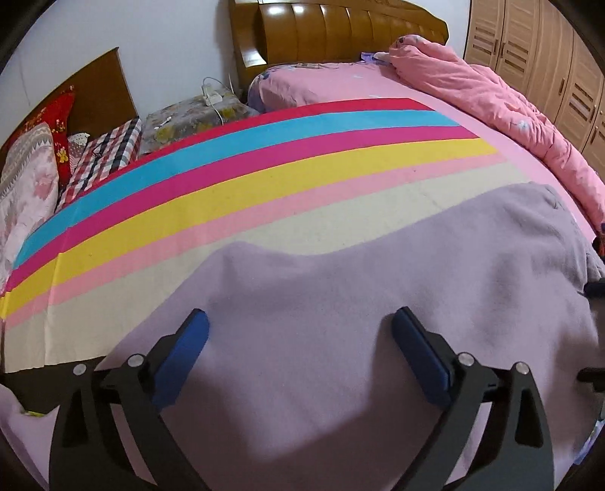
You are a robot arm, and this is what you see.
I need to know if the striped blanket at (264, 159) is closer than 53 cm to the camera.
Answer:
yes
Is the separation between the spot at (172, 326) and the camera under 20 cm?
Answer:
yes
depth from camera for the spot at (181, 343)
Use centimetres. Round it.
Answer:
8 cm
From the camera, how far is the spot at (363, 329) in centimetres? Round it.
Answer:
11 cm
Camera distance of the spot at (366, 297) in centimetres? Round it.
Answer:
12 cm
depth from camera for the spot at (432, 330)
Use centimetres. Round it.
Answer:
10 cm
Please report the distance between the lens and the spot at (360, 386). Use centimetres. Round it.
Answer:
9 cm
What distance separates the striped blanket at (264, 159) from the spot at (363, 329) in centimetres? Round it.
Answer:
18 cm
